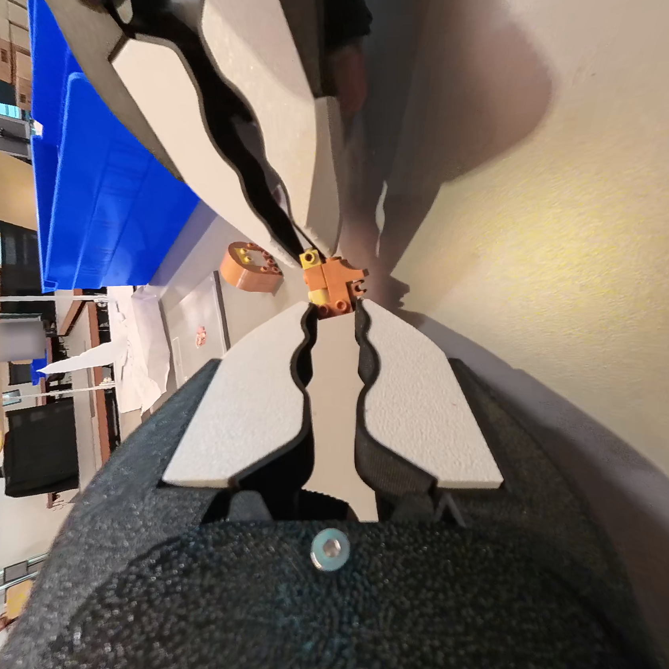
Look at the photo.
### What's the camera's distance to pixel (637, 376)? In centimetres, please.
Roughly 9.5 cm.

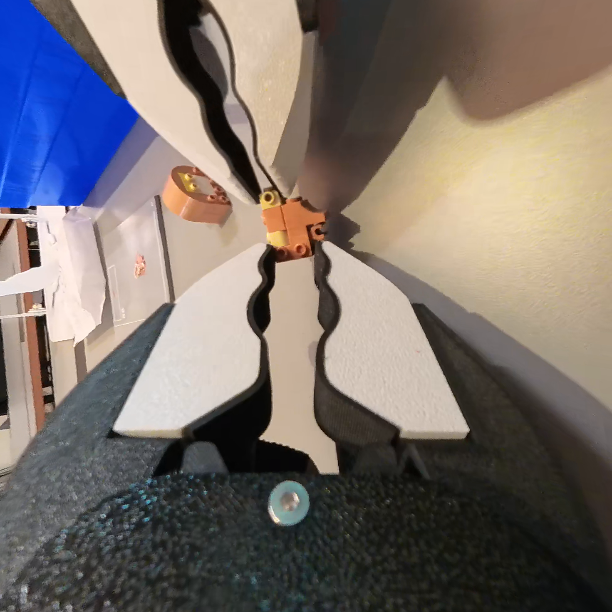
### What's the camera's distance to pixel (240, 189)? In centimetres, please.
Roughly 12.4 cm.

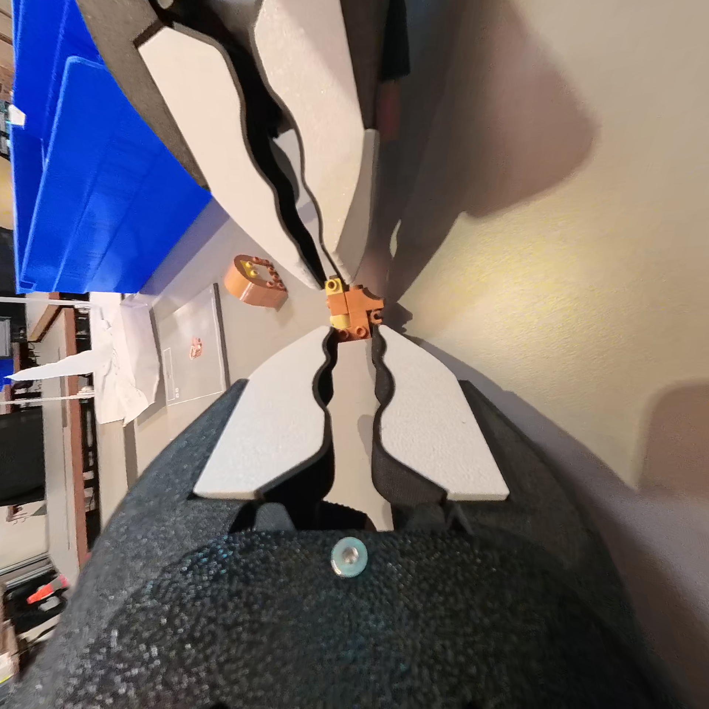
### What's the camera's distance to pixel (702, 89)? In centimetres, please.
Roughly 8.8 cm.

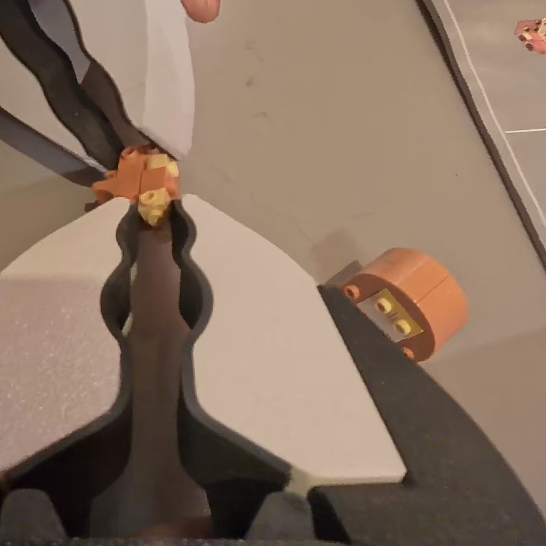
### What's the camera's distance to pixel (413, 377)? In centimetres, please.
Roughly 8.6 cm.

